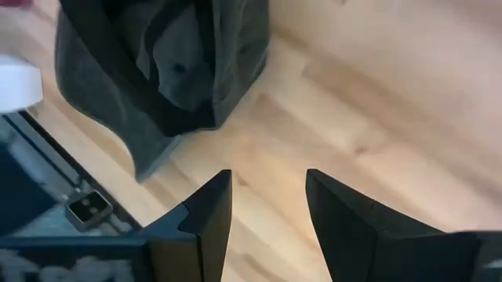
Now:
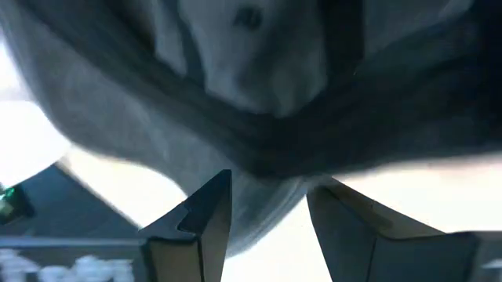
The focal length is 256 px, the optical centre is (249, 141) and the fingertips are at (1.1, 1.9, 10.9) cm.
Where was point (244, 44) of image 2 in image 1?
[175, 77]
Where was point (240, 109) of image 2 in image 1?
[172, 104]
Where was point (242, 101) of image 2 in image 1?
[174, 101]
